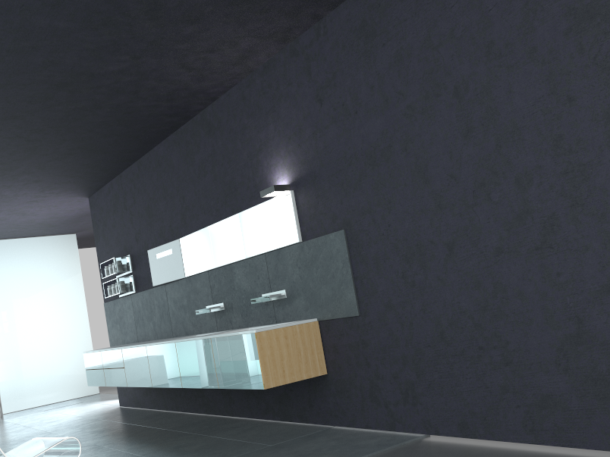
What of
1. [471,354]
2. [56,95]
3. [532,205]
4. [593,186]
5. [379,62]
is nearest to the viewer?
[593,186]

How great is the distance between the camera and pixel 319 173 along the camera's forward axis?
645 cm

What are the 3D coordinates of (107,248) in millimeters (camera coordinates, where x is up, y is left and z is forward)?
(-341, 3409, 11550)

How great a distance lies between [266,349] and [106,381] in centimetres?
461

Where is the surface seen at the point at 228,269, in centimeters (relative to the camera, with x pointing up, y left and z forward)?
(-49, 91, 803)

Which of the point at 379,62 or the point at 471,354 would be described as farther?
the point at 379,62

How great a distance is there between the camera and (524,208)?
4.60m

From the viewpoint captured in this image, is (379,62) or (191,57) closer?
(379,62)

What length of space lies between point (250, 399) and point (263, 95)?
11.5ft

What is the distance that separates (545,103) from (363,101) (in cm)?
181

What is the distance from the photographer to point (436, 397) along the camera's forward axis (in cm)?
540

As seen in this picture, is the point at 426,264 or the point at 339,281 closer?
the point at 426,264

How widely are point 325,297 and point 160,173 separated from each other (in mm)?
3987

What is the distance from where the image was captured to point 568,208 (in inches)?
171

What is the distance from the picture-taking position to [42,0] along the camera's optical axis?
5042mm

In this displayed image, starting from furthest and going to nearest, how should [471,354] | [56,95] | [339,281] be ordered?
[56,95]
[339,281]
[471,354]

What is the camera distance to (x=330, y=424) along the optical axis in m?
6.61

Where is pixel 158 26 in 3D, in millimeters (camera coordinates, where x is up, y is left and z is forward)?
(1722, 1255, 5817)

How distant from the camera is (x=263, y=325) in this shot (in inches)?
294

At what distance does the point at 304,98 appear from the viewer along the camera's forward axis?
21.5 feet

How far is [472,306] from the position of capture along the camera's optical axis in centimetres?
503

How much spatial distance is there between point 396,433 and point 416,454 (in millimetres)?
755

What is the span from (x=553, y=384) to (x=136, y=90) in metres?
5.08
